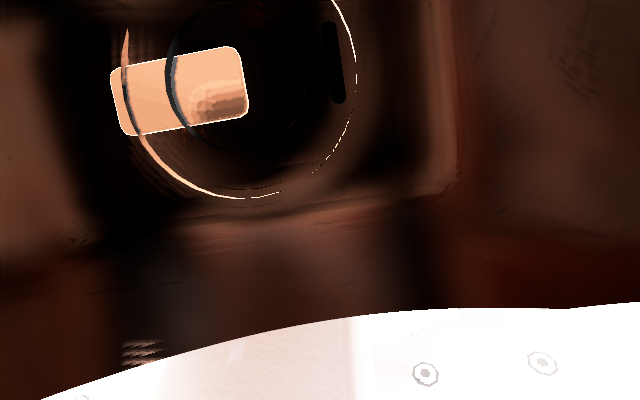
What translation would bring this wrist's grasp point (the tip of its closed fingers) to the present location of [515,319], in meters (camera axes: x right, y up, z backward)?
(0.148, -0.082, -0.098)

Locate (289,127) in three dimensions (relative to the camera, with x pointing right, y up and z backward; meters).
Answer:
(-0.005, 0.013, -0.059)

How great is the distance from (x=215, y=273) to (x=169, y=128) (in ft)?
0.120

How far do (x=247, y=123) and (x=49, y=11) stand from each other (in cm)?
3.5

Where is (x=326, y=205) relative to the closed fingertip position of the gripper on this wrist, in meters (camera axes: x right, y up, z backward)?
(0.001, 0.008, 0.102)

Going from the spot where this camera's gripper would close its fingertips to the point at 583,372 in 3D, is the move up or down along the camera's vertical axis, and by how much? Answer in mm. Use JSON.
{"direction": "down", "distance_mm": 21}

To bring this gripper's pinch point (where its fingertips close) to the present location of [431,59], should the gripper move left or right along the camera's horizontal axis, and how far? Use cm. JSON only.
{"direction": "right", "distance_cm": 1.7}

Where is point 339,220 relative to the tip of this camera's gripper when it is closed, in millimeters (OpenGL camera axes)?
(3, 6, 107)

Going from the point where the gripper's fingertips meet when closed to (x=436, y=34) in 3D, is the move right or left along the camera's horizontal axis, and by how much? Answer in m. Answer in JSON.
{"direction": "right", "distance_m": 0.017}

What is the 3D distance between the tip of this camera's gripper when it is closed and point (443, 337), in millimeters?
95

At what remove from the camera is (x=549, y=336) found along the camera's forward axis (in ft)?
0.214

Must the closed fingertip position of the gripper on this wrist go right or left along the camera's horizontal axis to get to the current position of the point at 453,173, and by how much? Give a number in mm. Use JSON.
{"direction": "right", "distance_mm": 20}

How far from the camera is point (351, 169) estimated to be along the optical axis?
2.34 inches

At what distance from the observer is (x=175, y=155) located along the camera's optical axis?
2.45 inches

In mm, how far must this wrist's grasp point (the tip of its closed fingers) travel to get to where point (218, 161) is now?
100

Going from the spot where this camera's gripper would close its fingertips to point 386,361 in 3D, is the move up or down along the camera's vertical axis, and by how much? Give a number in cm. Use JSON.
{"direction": "down", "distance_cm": 2.3}

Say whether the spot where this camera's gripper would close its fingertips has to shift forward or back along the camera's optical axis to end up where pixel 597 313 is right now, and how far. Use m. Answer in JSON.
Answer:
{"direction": "forward", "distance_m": 0.075}

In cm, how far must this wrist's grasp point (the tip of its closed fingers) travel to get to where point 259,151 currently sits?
10.0

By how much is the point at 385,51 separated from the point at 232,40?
26 millimetres

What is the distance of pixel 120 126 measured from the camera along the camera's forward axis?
0.061 m
